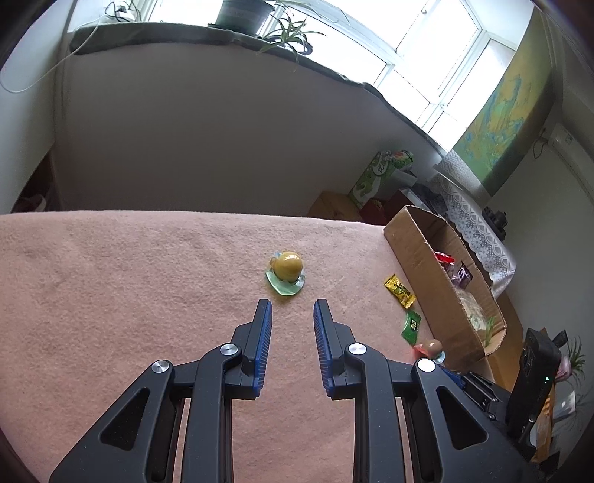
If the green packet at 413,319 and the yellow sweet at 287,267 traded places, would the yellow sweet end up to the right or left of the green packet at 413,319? right
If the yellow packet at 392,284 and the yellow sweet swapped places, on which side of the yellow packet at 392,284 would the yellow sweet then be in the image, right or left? right
